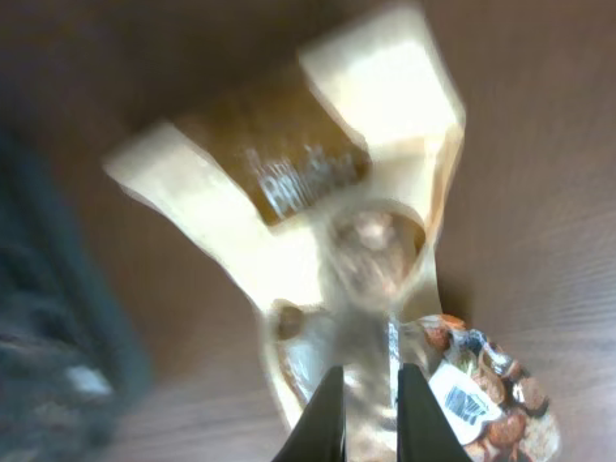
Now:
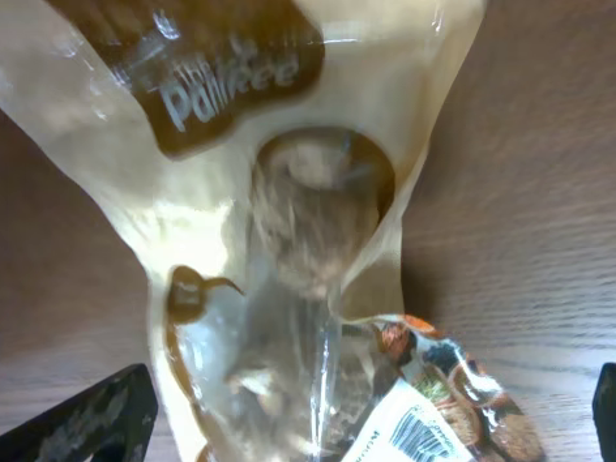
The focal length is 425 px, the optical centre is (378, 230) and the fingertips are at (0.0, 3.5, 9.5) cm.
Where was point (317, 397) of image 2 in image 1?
[388, 378]
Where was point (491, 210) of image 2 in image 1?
[500, 229]
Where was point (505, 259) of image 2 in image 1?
[515, 264]
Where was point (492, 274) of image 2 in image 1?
[506, 278]
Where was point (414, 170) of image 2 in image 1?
[436, 220]
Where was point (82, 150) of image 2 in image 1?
[211, 230]
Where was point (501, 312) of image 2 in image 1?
[517, 305]
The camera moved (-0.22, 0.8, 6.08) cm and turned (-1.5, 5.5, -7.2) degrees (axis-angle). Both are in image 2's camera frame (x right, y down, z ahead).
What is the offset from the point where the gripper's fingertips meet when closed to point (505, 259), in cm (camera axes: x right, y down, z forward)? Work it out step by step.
Match in image 1: (515, 264)
Lens distortion: small
Without the rotation = (515, 264) rotated by (1.5, -5.5, 7.2) degrees = (467, 266)
Parallax in x = 467 − 505 = -38 px
Pixels from centre = 467 − 378 = 89 px
Depth = (focal length × move right − pixels from centre × move ahead) ÷ parallax = (425 × (-0.22) − 89 × 6.08) ÷ (-38) = (-93.5 − 541.12) ÷ (-38) = -634.62 ÷ (-38) = 16.7 cm
Right of the camera = (x − centre x) × depth ÷ focal length = (505 − 378) × 16.7 ÷ 425 = 5.0 cm
Down from the camera = (y − centre y) × depth ÷ focal length = (259 − 230) × 16.7 ÷ 425 = 1.1 cm
From the fingertips = (right, down, depth) − fingertips = (5.0, 1.1, 16.7) − (0.0, 3.5, 9.5) = (5.0, -2.4, 7.2) cm
Would the fingertips close on that exact spot? no
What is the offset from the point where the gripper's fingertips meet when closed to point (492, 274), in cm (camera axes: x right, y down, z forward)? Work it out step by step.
Match in image 1: (506, 278)
Lens distortion: small
Without the rotation = (506, 278) rotated by (1.5, -5.5, 7.2) degrees = (456, 279)
Parallax in x = 456 − 492 = -36 px
Pixels from centre = 456 − 378 = 78 px
Depth = (focal length × move right − pixels from centre × move ahead) ÷ parallax = (425 × (-0.22) − 78 × 6.08) ÷ (-36) = (-93.5 − 474.24) ÷ (-36) = -567.74 ÷ (-36) = 15.8 cm
Right of the camera = (x − centre x) × depth ÷ focal length = (492 − 378) × 15.8 ÷ 425 = 4.2 cm
Down from the camera = (y − centre y) × depth ÷ focal length = (274 − 230) × 15.8 ÷ 425 = 1.6 cm
From the fingertips = (right, down, depth) − fingertips = (4.2, 1.6, 15.8) − (0.0, 3.5, 9.5) = (4.2, -1.9, 6.3) cm
Would the fingertips close on that exact spot? no
